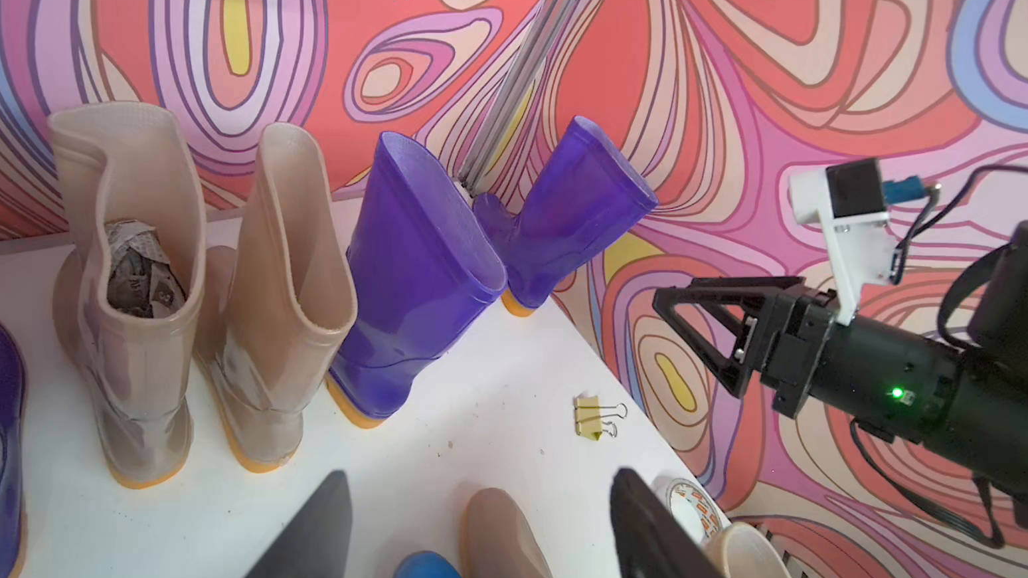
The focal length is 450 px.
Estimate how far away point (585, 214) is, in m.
0.602
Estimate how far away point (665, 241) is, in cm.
68.1
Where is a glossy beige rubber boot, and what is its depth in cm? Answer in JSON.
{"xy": [126, 169], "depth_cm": 26.7}
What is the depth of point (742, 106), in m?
0.579
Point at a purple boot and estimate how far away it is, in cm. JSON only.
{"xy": [591, 196], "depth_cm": 59.6}
